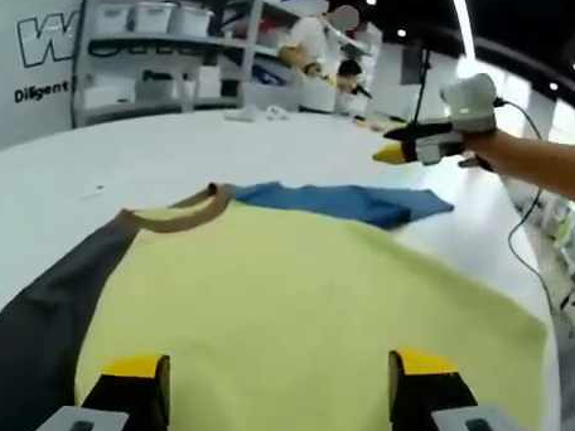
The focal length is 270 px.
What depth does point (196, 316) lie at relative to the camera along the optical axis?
0.163 m

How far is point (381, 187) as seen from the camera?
0.481m

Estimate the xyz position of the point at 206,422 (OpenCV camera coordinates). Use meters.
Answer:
(-0.041, 0.103, 0.101)

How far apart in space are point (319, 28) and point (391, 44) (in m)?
4.499

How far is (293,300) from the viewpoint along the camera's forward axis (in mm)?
193

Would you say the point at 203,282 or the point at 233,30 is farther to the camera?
the point at 233,30

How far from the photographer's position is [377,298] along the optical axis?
0.209m

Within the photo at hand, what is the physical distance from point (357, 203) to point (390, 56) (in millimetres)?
5863

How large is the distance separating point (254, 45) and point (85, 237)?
98.83 inches

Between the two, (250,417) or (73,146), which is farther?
(73,146)

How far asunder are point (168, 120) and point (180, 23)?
57.78 inches

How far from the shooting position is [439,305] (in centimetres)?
20.9

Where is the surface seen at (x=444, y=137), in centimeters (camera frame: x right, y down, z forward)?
(20.0, -10.2, 29.1)

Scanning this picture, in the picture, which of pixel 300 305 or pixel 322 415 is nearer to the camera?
pixel 322 415

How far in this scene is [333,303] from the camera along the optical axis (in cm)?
19.7

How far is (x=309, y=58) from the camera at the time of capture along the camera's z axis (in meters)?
1.417

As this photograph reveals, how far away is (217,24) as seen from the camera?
7.697ft
